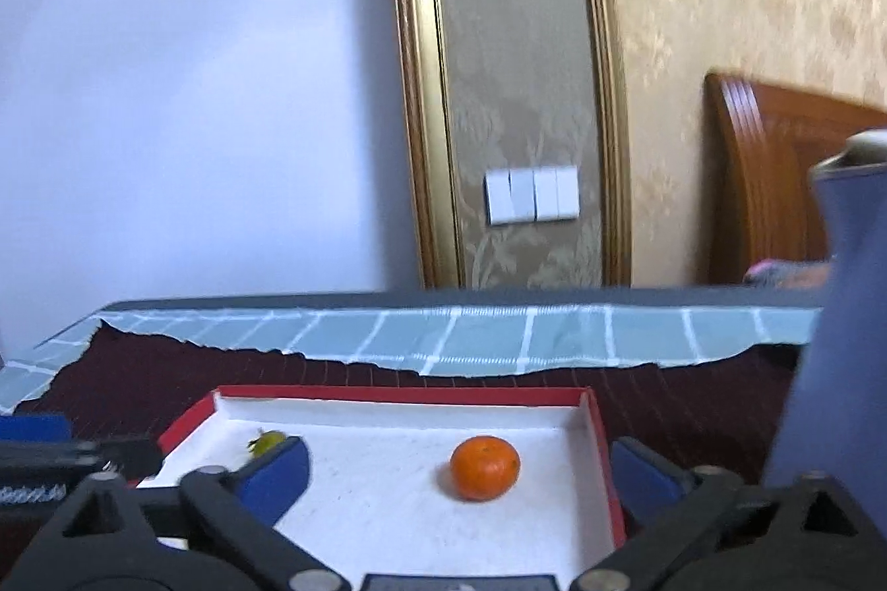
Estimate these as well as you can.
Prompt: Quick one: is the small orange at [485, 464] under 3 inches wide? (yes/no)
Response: Yes

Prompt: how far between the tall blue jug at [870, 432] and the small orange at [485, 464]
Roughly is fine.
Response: 22 centimeters

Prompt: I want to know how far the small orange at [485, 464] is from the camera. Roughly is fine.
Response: 29 centimeters

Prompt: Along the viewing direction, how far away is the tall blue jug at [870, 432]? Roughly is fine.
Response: 15 centimeters

